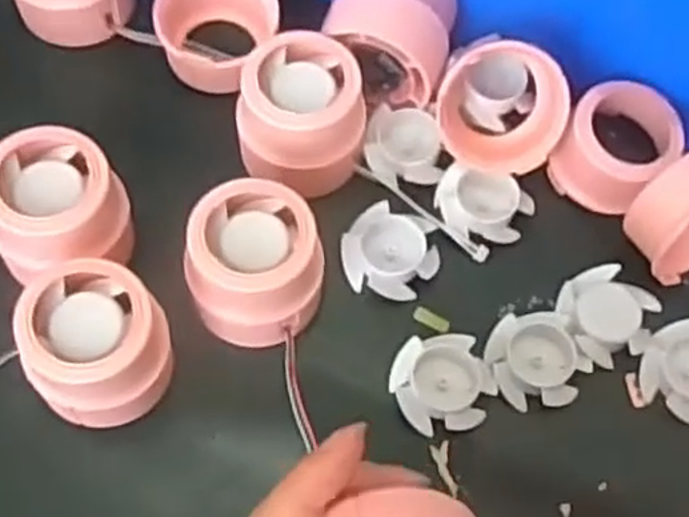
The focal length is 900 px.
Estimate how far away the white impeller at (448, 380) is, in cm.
35.6
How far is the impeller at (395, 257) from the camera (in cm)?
37.7
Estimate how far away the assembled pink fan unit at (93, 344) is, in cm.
33.1
